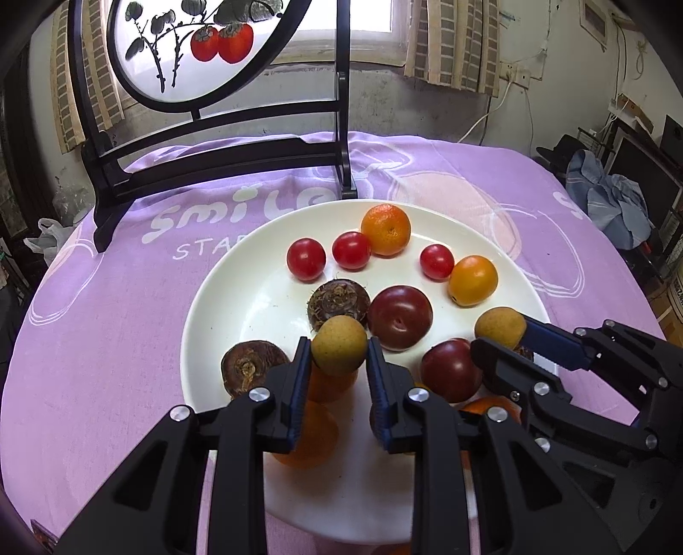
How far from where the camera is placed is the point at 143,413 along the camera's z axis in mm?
133

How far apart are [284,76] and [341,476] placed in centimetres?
97.0

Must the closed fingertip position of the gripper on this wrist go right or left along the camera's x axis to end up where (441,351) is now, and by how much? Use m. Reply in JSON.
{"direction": "right", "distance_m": 0.057}

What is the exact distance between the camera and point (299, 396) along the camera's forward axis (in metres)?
0.085

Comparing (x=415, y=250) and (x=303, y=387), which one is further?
(x=415, y=250)

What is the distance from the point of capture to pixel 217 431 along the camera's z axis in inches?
2.61

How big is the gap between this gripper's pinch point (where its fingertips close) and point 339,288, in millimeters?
53

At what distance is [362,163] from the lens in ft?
1.126

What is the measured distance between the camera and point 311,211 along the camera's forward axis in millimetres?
227

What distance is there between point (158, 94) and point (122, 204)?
17.6 cm

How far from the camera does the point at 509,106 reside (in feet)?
2.369

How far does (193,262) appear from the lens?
0.222m

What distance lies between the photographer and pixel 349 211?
0.233 meters

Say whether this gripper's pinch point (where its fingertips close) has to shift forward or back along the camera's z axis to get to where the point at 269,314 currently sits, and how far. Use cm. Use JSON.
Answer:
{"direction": "forward", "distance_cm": 5.7}

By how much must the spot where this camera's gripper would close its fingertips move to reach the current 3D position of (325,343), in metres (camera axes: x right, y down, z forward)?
(-0.005, -0.008, -0.021)

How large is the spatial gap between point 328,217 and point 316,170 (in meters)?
0.138

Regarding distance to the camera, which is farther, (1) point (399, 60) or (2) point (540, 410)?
(1) point (399, 60)

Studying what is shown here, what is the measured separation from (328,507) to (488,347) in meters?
0.118

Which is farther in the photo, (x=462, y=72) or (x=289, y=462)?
(x=462, y=72)

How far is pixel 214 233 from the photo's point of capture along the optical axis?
24.6 centimetres

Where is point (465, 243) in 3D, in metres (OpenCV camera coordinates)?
(0.115, -0.033, 0.215)

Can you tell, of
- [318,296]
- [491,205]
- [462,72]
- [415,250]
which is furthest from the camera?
[462,72]

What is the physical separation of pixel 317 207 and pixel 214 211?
13.3 cm

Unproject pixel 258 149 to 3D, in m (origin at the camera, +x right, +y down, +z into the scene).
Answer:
(-0.096, -0.160, 0.280)

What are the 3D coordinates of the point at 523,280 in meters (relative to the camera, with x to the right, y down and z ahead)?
(0.153, 0.000, 0.176)

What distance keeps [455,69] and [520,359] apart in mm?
805

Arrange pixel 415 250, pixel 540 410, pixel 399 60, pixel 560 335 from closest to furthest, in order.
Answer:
pixel 540 410 < pixel 560 335 < pixel 415 250 < pixel 399 60
